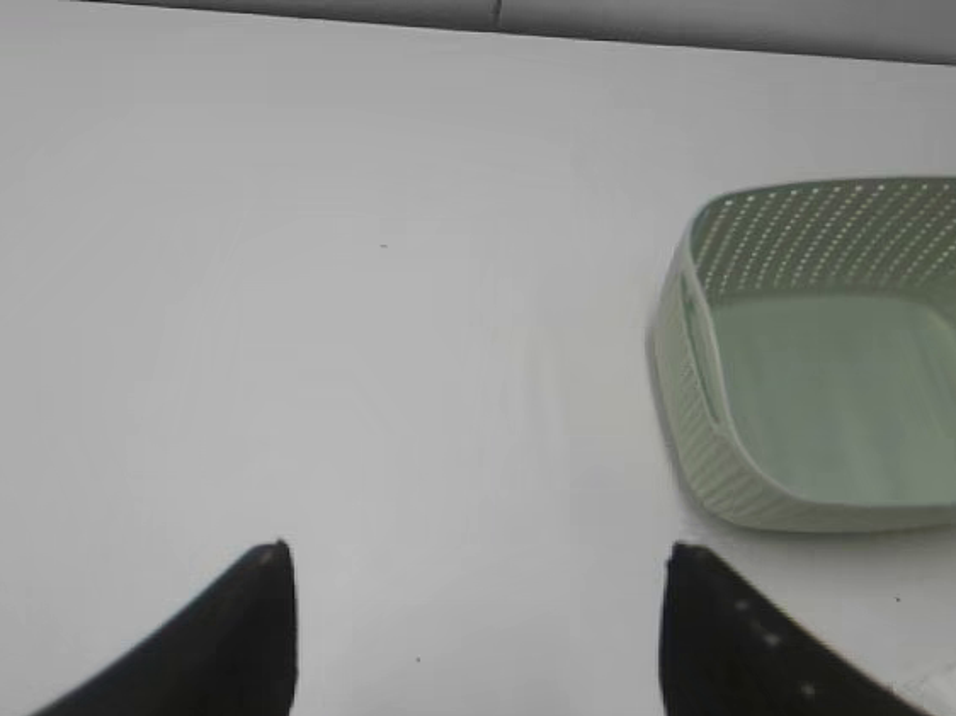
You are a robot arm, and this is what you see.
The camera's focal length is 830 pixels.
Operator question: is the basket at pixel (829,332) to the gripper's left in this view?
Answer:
No.
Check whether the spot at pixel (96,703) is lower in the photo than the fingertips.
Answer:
Yes.
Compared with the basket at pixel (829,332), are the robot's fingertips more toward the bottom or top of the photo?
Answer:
Bottom.
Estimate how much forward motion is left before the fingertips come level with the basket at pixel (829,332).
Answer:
373 mm.
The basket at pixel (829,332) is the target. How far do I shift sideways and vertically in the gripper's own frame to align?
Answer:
Right 212 mm; down 79 mm.
